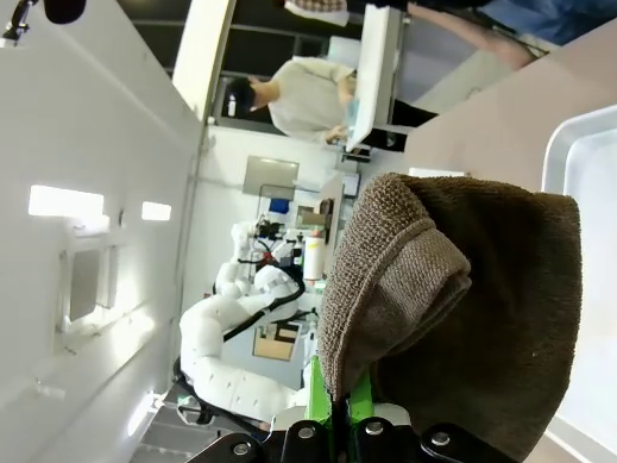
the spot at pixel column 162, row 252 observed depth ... 4.92 m
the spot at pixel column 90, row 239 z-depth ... 2.99 m
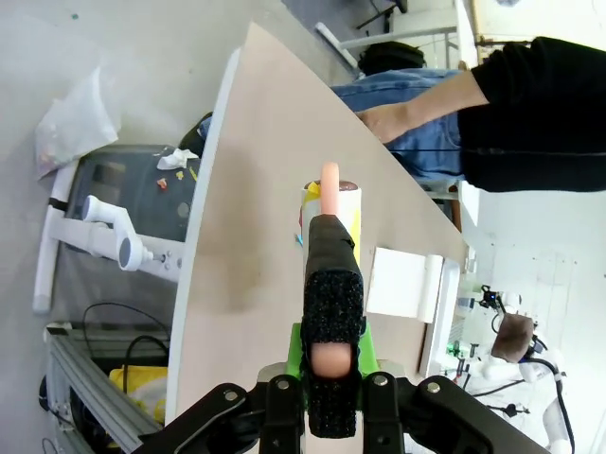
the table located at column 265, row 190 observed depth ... 0.31 m
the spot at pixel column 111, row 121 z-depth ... 0.70 m
